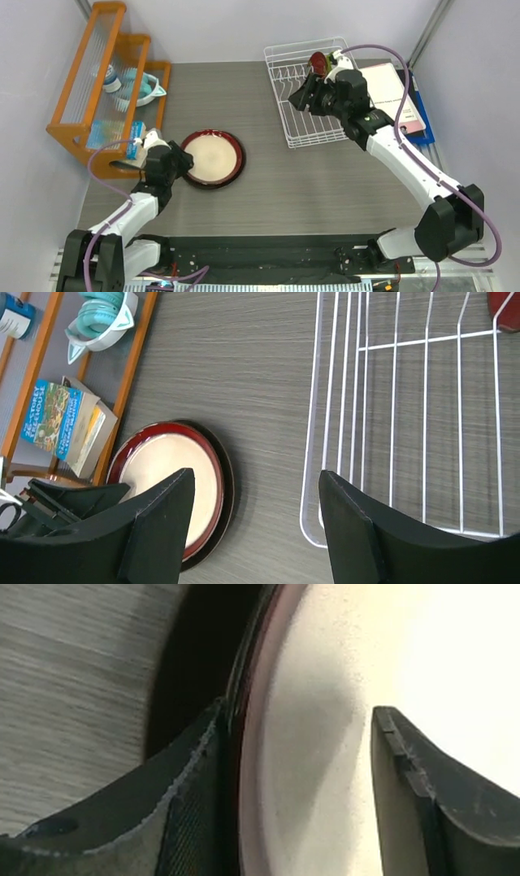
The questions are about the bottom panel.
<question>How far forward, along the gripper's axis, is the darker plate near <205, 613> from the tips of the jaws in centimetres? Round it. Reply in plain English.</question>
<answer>4 centimetres along the approach axis.</answer>
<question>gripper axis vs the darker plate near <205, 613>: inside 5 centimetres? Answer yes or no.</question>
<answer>Yes.</answer>
